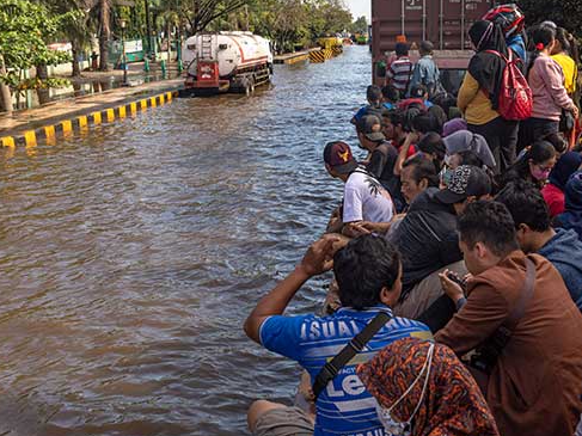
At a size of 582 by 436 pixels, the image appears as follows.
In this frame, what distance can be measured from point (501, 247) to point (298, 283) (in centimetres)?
88

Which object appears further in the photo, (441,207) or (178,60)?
(178,60)

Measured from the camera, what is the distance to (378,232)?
536 cm

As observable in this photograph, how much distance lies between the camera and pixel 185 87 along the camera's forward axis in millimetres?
28427

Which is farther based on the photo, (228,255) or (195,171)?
(195,171)

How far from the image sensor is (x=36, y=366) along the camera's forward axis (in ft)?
19.3

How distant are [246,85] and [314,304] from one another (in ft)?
75.4

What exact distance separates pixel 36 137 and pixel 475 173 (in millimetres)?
15647

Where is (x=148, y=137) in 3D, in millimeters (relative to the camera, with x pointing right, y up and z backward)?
(-3435, 1952, -18085)

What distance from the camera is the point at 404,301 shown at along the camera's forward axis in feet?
13.3

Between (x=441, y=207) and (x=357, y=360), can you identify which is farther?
(x=441, y=207)

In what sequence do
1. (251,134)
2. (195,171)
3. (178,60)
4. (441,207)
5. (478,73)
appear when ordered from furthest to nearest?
1. (178,60)
2. (251,134)
3. (195,171)
4. (478,73)
5. (441,207)

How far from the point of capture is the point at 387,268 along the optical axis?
8.82ft

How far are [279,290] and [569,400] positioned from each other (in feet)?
4.17

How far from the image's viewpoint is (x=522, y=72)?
719cm

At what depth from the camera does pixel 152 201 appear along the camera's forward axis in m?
11.3

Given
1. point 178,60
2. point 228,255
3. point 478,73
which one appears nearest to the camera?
point 478,73

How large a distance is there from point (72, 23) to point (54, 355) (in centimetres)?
2719

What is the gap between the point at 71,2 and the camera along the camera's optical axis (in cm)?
3041

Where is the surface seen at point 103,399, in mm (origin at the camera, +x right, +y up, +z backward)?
(-1305, -1269, -5295)

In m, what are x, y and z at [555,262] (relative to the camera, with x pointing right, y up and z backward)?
(1.24, -0.21, -3.35)

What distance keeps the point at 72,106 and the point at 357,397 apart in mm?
22212

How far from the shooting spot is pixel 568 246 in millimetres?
3418
